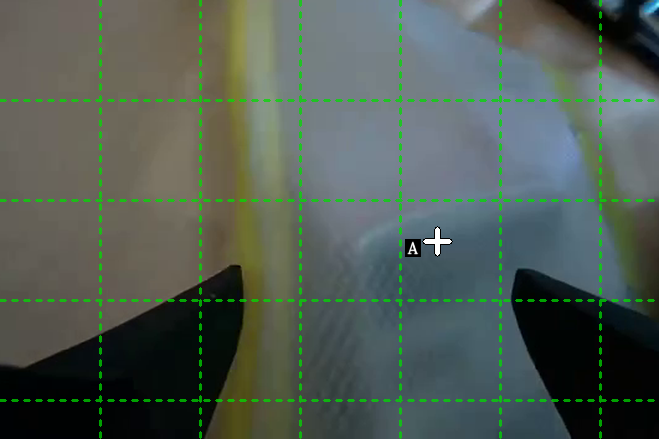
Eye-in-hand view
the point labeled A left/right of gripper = Right
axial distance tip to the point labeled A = 75 millimeters
